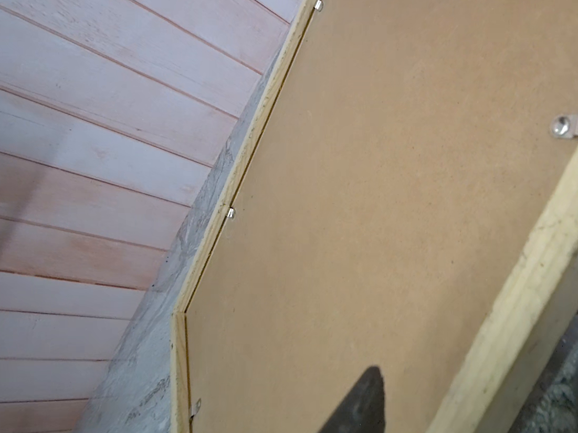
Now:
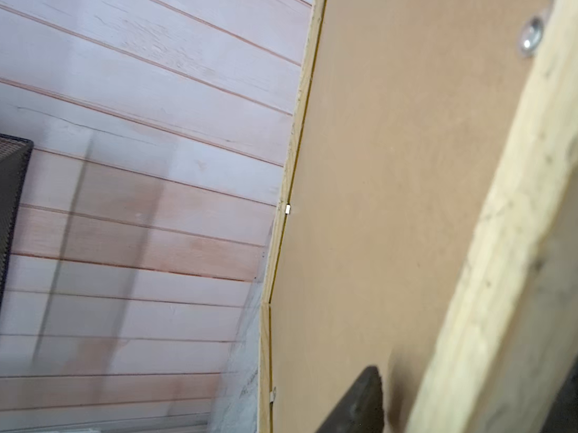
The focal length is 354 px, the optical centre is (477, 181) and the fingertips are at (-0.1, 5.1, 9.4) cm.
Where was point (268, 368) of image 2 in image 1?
[186, 380]
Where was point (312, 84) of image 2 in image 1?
[280, 94]
